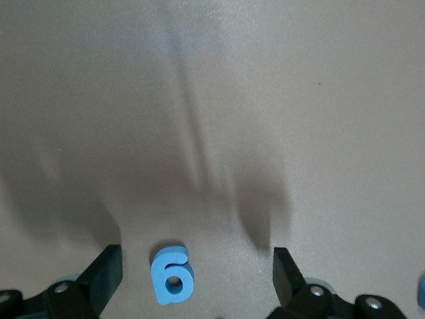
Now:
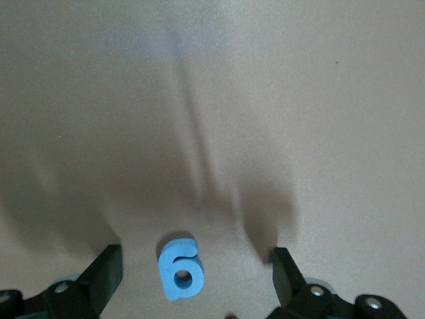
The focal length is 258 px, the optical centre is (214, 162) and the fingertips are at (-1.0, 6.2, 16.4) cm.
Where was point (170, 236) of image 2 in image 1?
[163, 244]
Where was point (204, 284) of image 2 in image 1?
[194, 290]
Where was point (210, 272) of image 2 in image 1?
[200, 278]
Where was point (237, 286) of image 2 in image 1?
[226, 291]
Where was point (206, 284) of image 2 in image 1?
[196, 289]
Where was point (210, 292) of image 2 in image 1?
[200, 297]
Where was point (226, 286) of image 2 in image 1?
[215, 292]
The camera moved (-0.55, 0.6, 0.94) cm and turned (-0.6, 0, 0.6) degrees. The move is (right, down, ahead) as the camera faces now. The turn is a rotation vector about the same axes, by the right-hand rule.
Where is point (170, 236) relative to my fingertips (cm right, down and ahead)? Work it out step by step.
Same point in image 1: (163, 244)
Lens distortion: small
Corrected for the turn = (163, 244) rotated by (0.6, 0, -0.6) degrees = (164, 242)
Shift in x = 164 - 170 = -6 px, too small to triangulate
Estimated depth ≈ 14.5 cm
Right of the camera = (x - centre x) · depth / focal length = (170 - 214) · 14.5 / 258 = -2.5 cm
Down from the camera = (y - centre y) · depth / focal length = (236 - 162) · 14.5 / 258 = 4.2 cm
From the fingertips = (right, down, depth) - fingertips = (-2.5, 4.2, 14.5) - (-1.0, 6.2, 16.4) = (-1.5, -2.0, -1.9) cm
Would closing now pinch that exact spot? no
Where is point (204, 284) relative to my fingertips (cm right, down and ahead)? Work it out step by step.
Same point in image 1: (194, 290)
Lens distortion: small
Corrected for the turn = (194, 290) rotated by (0.6, 0, -0.6) degrees = (195, 287)
Shift in x = 195 - 204 = -9 px, too small to triangulate
Estimated depth ≈ 15.1 cm
Right of the camera = (x - centre x) · depth / focal length = (204 - 214) · 15.1 / 258 = -0.6 cm
Down from the camera = (y - centre y) · depth / focal length = (284 - 162) · 15.1 / 258 = 7.1 cm
From the fingertips = (right, down, depth) - fingertips = (-0.6, 7.1, 15.1) - (-1.0, 6.2, 16.4) = (0.4, 0.9, -1.3) cm
Would closing now pinch that exact spot? yes
